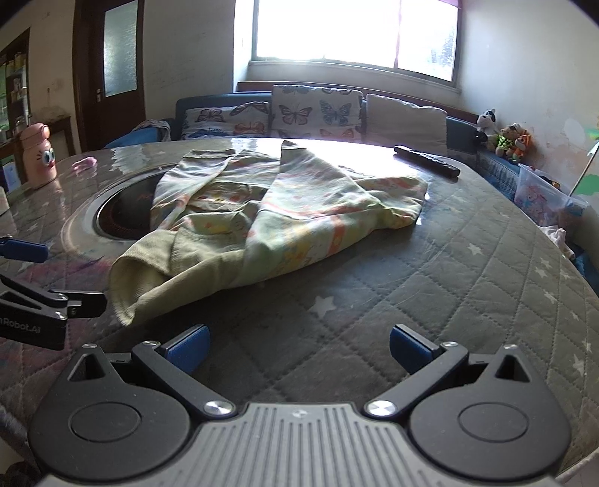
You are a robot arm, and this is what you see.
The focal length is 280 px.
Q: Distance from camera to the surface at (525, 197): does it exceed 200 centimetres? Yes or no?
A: No
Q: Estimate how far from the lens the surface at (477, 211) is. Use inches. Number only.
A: 14.7
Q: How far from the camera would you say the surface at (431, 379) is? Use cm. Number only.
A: 6.8
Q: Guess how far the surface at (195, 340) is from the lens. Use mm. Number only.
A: 113
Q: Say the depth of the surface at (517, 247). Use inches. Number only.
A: 11.7
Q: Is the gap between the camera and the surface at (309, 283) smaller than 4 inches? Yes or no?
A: No
